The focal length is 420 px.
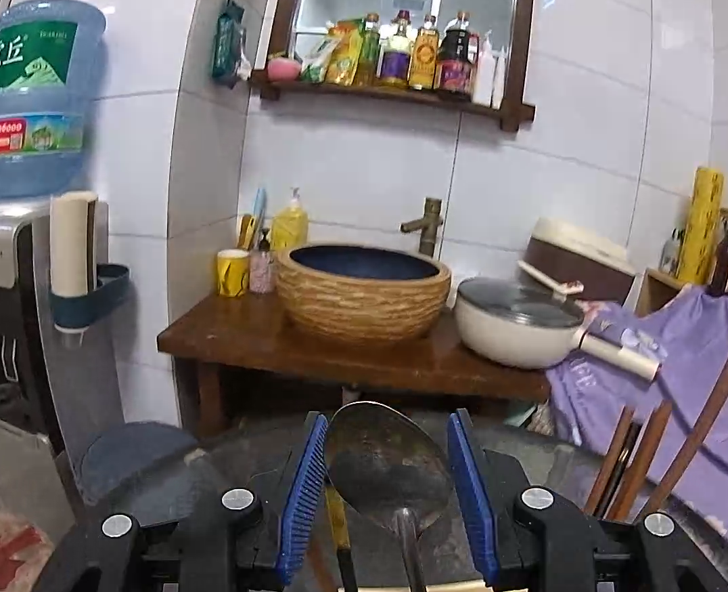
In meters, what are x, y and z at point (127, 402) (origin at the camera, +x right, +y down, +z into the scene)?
(-0.600, 0.258, 0.901)

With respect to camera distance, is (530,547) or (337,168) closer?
(530,547)

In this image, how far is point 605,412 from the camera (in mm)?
702

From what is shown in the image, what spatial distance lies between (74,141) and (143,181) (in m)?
0.180

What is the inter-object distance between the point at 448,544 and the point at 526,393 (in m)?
0.450

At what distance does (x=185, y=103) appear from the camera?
2.396 ft

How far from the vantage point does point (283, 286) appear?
2.739 ft

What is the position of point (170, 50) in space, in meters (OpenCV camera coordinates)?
(-0.397, -0.496, 0.666)

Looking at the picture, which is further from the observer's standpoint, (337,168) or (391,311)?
(337,168)

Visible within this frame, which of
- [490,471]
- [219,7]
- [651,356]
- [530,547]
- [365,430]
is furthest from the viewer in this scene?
[219,7]

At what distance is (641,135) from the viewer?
101.7 centimetres

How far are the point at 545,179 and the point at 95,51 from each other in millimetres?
1184

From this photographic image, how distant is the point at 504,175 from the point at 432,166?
0.678 feet

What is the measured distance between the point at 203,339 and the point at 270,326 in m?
0.156

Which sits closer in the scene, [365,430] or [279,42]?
[365,430]

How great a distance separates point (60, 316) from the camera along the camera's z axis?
59.4cm

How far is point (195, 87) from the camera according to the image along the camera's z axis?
0.751m

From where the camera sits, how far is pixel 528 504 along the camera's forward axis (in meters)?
0.070

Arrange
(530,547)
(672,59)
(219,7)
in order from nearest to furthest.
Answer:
(530,547) → (219,7) → (672,59)

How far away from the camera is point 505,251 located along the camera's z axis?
1153 mm

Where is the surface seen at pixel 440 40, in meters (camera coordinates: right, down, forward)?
(0.188, -0.671, 0.930)

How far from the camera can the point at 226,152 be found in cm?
100.1

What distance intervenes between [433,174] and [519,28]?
0.515 metres
